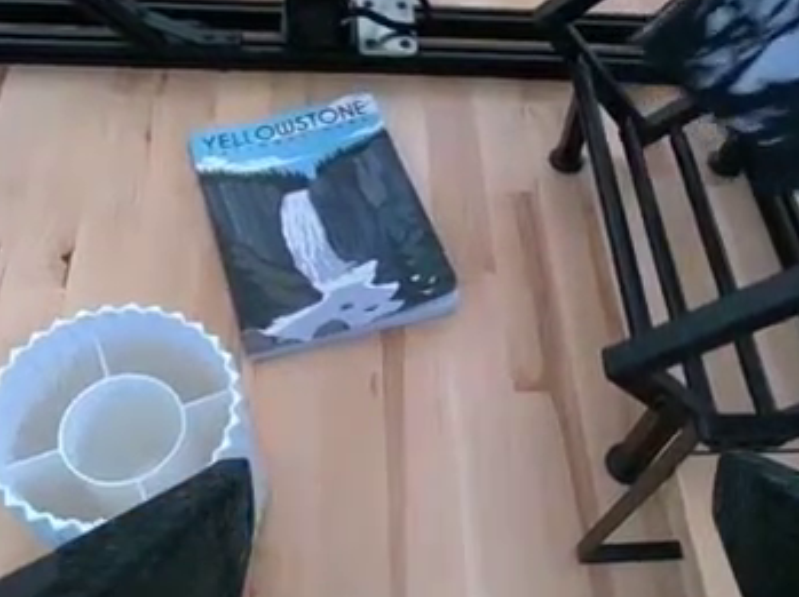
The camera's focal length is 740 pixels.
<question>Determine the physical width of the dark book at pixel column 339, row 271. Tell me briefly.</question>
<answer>roughly 15.1 centimetres</answer>
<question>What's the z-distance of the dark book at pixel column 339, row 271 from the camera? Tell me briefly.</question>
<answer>Maybe 52.9 centimetres.</answer>
